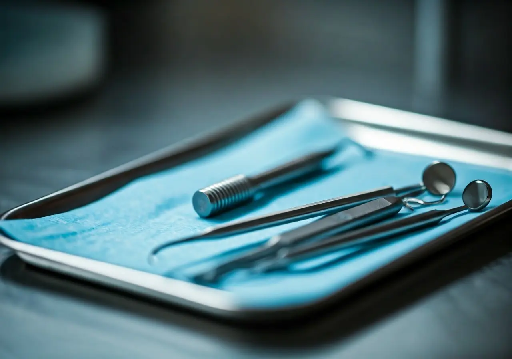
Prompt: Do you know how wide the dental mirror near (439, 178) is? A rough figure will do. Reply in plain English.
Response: Side to side, the width of the dental mirror near (439, 178) is about 2 centimeters.

